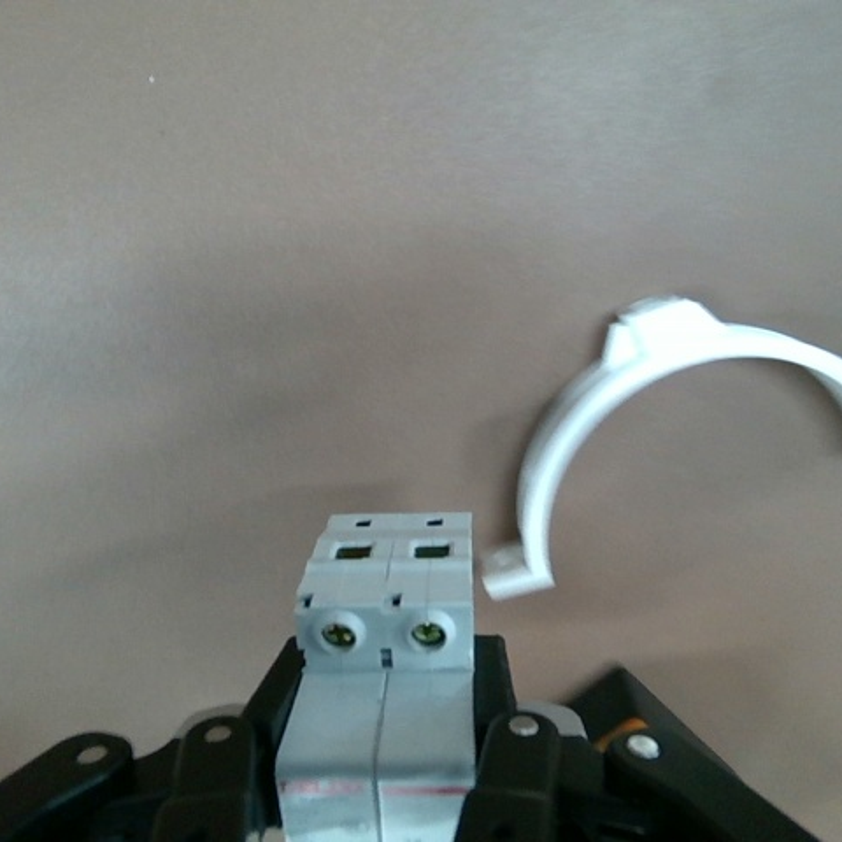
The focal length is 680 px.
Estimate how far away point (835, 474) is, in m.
0.223
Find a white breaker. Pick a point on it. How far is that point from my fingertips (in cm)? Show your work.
Where the fingertips would meet: pixel (392, 671), depth ≈ 16.4 cm
White breaker: pixel (376, 755), depth ≈ 11.6 cm
Ahead = object depth - fingertip depth = 11.6 - 16.4 = -4.8 cm
Right of the fingertips ≈ 0.0 cm
Down from the fingertips ≈ -0.3 cm
Straight-line distance = √(ahead² + right² + down²) = √((-4.8)² + 0.0² + (-0.3)²) = 4.8 cm
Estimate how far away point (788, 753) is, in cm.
25.9
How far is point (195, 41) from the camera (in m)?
0.187
